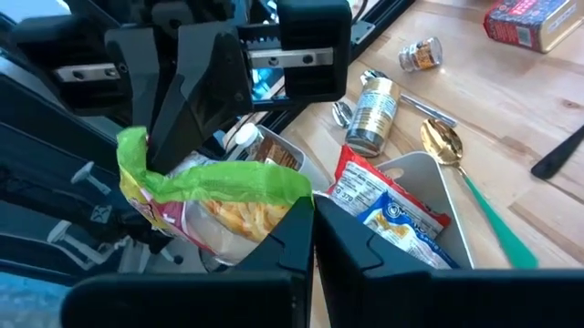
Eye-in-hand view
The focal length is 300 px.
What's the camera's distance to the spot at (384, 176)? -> 318mm from the camera.
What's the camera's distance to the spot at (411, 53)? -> 461mm from the camera.
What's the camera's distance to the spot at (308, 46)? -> 168mm from the camera.
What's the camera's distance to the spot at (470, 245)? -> 312mm from the camera.
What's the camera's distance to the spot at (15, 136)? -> 2471mm from the camera.
